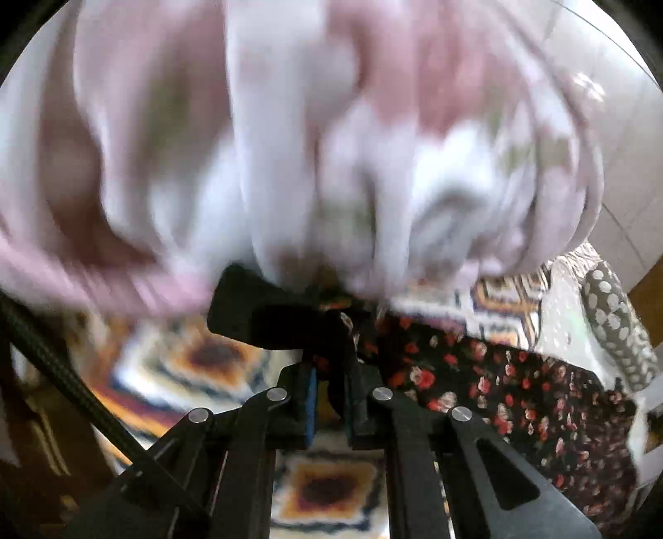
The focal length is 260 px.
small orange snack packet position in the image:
small orange snack packet not found
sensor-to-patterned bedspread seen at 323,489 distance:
12 centimeters
